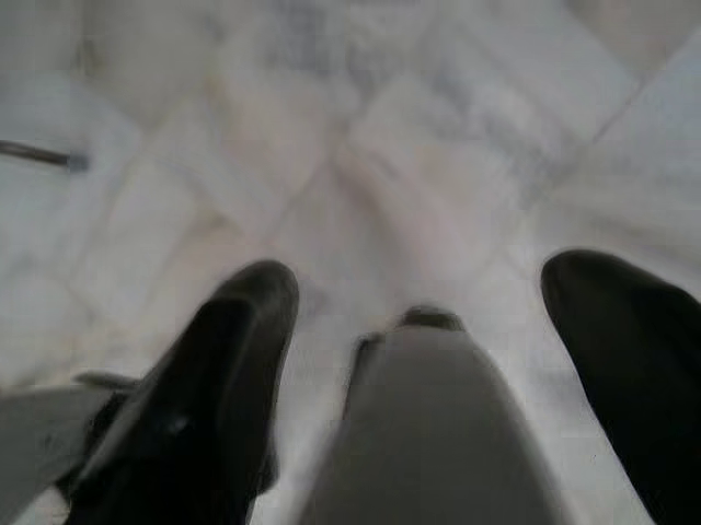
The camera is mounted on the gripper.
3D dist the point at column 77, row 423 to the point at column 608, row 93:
68.5 cm.
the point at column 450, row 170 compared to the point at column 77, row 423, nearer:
The point at column 77, row 423.
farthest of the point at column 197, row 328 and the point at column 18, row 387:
The point at column 18, row 387.
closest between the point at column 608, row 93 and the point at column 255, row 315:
The point at column 255, row 315.
